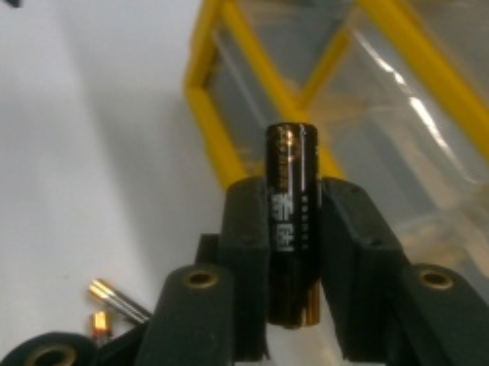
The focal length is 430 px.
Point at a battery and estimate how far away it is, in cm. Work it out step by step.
Location: (291, 148)
Edge pixels: (291, 123), (296, 325)
Size in the image = sqrt((296 - 291)**2 + (325 - 123)**2) = 202 px
True size ~ 5.2 cm
Depth = focal length * true size / size in the image = 430 * 5.2 / 202 = 11.1 cm
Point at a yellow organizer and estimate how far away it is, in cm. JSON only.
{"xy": [466, 63], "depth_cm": 19.2}
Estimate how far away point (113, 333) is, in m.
0.28
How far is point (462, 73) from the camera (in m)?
0.19
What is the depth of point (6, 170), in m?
0.32
